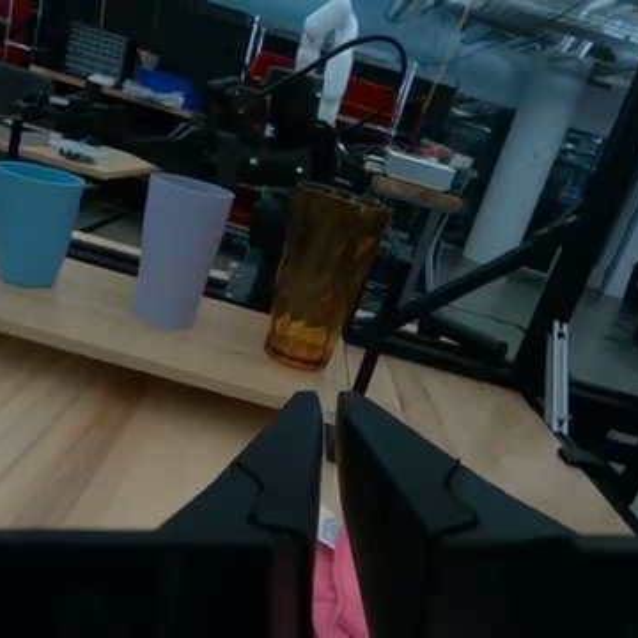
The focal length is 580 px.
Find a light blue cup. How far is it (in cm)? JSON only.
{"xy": [39, 188], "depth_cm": 49.9}
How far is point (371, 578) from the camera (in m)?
0.082
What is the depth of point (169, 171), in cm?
60.7
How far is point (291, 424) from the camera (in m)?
0.089
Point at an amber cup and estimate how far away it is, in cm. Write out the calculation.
Location: (339, 222)
Opposite edges: (289, 365), (346, 194)
Size in pixels = √((346 − 289)² + (365 − 194)²) = 180 px
True size ≈ 16.0 cm
Distance = focal length × true size ÷ size in pixels = 580 × 16.0 ÷ 180 = 51.6 cm
